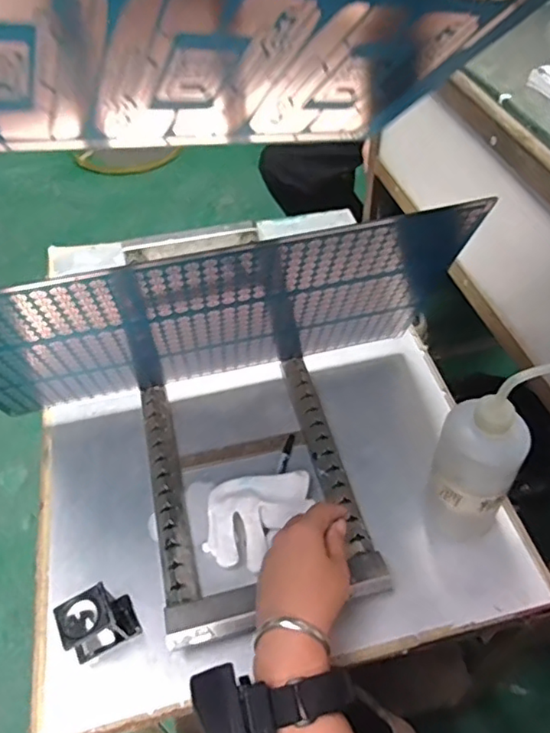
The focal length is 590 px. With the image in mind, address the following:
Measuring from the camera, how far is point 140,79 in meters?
0.33

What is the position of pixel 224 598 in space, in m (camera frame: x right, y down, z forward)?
(-0.044, 0.205, 0.519)

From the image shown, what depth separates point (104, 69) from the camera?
309 mm

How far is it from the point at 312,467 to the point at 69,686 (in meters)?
0.30

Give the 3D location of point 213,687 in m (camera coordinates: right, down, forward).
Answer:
(-0.038, 0.200, 0.365)

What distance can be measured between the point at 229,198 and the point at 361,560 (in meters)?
1.49

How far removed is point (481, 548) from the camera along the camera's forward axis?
0.56 m

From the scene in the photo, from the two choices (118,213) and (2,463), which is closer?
(2,463)

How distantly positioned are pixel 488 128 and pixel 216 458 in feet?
1.41

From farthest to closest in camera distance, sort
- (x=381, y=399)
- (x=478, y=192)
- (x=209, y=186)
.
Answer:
(x=209, y=186) > (x=381, y=399) > (x=478, y=192)

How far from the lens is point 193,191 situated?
1831 millimetres

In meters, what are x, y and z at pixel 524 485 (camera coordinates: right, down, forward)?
(0.386, 0.184, 0.888)

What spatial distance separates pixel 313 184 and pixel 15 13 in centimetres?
103.7

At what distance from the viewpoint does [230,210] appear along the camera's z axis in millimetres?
1838

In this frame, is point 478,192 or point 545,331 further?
point 478,192

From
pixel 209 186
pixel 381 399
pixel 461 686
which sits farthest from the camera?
pixel 209 186

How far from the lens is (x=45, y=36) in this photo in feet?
0.91

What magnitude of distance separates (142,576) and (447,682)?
488 millimetres

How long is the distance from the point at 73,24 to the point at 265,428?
0.47m

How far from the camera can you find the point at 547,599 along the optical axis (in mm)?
525

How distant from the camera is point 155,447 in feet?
2.06

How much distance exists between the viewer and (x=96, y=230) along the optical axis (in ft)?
5.95

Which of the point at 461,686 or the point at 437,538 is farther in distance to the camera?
the point at 461,686
